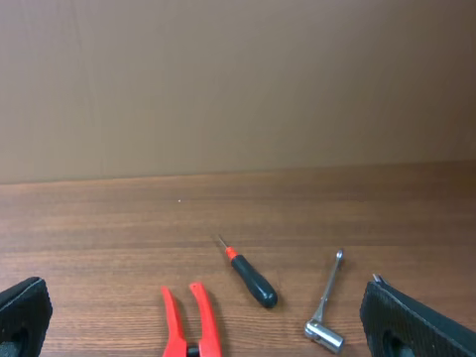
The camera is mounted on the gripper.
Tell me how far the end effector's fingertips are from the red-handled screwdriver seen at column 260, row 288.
The gap is 25.4 cm.
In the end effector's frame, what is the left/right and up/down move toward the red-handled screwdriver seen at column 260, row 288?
Shift 5.5 cm right and 16.9 cm down.
